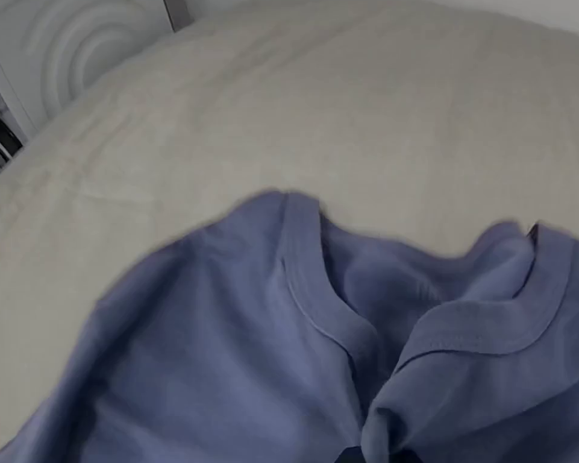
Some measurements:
Checking: how far is the spot at 485,243 from my camera right now? Use centimetres.
=> 15.2 centimetres
Checking: how far is the spot at 382,340 from my camera right now? Use centimetres.
=> 13.3 centimetres
Checking: how far is the spot at 411,184 from my camera right now? Use centimetres.
=> 20.1 centimetres
Checking: how far is the spot at 139,137 from my camera right now? Use centimetres.
=> 35.2 centimetres
Checking: how far is the spot at 276,68 from my camera right now? Use centimetres.
=> 39.1 centimetres
Checking: how far is the spot at 194,443 from my camera right now? Use centimetres.
=> 12.4 centimetres
